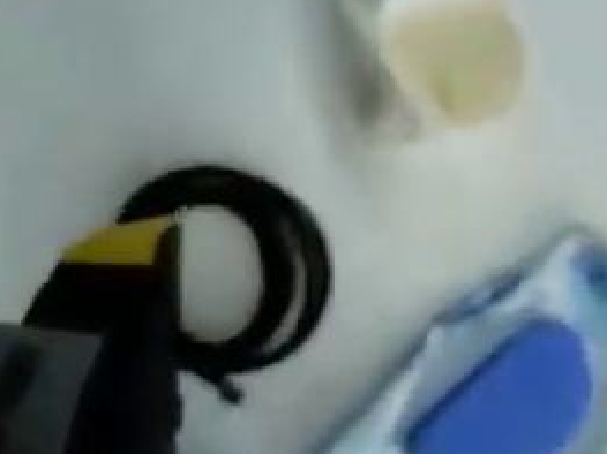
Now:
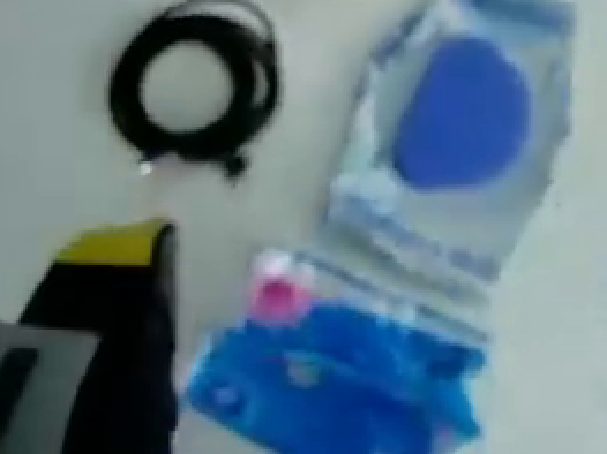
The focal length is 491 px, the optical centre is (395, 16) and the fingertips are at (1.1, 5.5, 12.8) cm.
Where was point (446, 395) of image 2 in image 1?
out of view
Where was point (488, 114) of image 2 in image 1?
[539, 415]
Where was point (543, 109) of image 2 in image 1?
[596, 417]
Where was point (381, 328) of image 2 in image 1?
out of view
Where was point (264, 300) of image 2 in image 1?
out of view
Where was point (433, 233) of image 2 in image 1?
out of view
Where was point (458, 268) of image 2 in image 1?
out of view
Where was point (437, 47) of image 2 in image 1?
[521, 326]
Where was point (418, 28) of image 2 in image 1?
[510, 296]
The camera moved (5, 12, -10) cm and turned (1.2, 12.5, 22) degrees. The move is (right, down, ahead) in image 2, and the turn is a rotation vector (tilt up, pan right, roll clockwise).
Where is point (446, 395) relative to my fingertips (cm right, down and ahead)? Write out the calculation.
Same point in image 1: out of view, so can't triangulate
Depth by eye ≈ 17.7 cm
Right of the camera ≈ 2.4 cm
Down from the camera ≈ 17.7 cm
Offset = (right, down, depth) − fingertips = (2.4, 17.7, 17.7) − (1.1, 5.5, 12.8) = (1.3, 12.2, 4.9) cm
Between the fingers? no
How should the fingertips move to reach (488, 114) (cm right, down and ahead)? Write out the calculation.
Same point in image 1: (539, 415)
Lens distortion: too large to triangulate
Depth by eye ≈ 29.4 cm
Right of the camera ≈ 5.7 cm
Down from the camera ≈ 6.0 cm
Offset = (right, down, depth) − fingertips = (5.7, 6.0, 29.4) − (1.1, 5.5, 12.8) = (4.6, 0.5, 16.6) cm
Between the fingers? no
